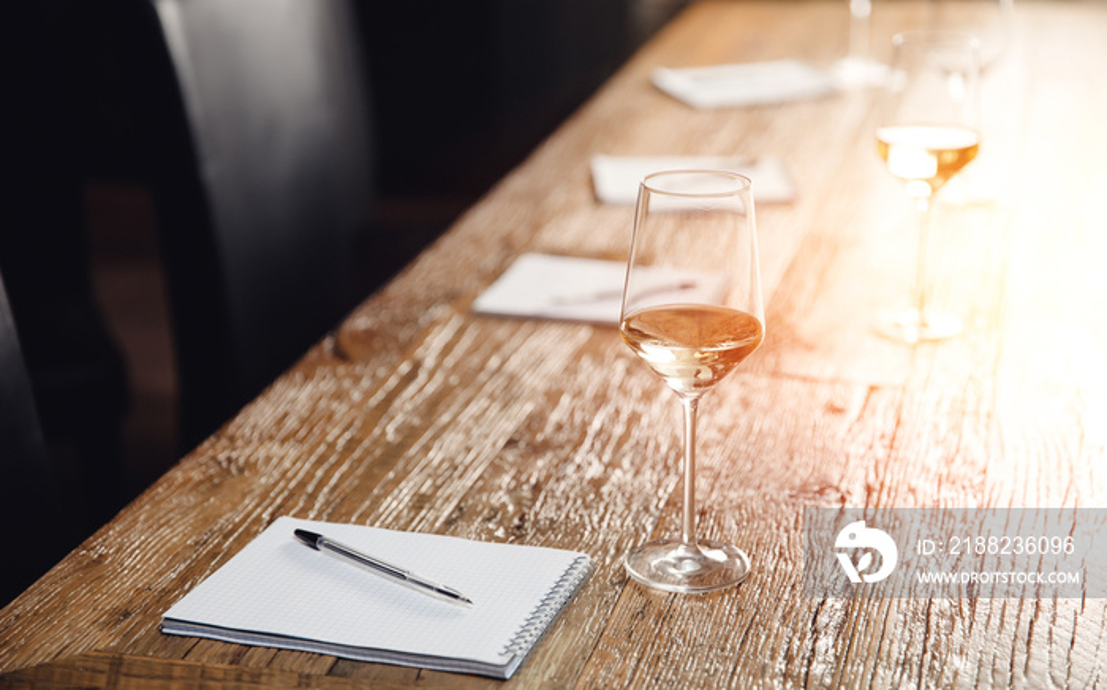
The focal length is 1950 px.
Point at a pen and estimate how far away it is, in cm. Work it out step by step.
Position in the image: (381, 567)
Edges: (294, 532), (472, 605)
Apparent size = √((472 − 294)² + (605 − 532)²) = 192 px
True size ≈ 10.2 cm
Depth = focal length × true size ÷ apparent size = 1950 × 10.2 ÷ 192 = 103.6 cm
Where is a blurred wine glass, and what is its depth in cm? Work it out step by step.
Position in the image: (927, 151)
Edges: (914, 341), (936, 34)
Apparent size = √((936 − 914)² + (341 − 34)²) = 308 px
True size ≈ 21.7 cm
Depth = focal length × true size ÷ apparent size = 1950 × 21.7 ÷ 308 = 137.4 cm
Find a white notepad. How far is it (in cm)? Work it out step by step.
Position in the image: (383, 606)
Edges: (165, 613), (566, 600)
Apparent size = √((566 − 165)² + (613 − 600)²) = 401 px
True size ≈ 21.0 cm
Depth = focal length × true size ÷ apparent size = 1950 × 21.0 ÷ 401 = 102.1 cm
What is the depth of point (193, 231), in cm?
164.0
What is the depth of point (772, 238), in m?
1.591
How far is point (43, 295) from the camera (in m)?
1.849
